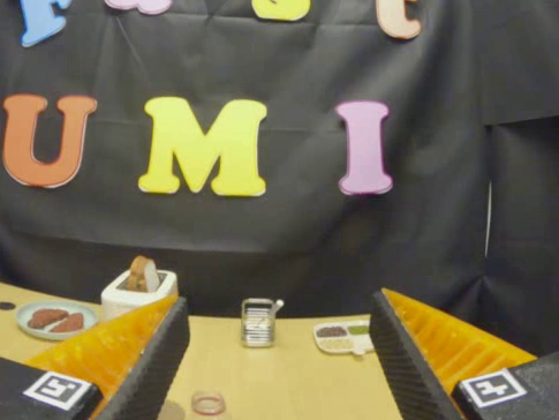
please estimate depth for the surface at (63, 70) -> 95.9 centimetres
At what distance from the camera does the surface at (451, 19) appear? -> 106.1 centimetres
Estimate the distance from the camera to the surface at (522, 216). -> 92.7 centimetres
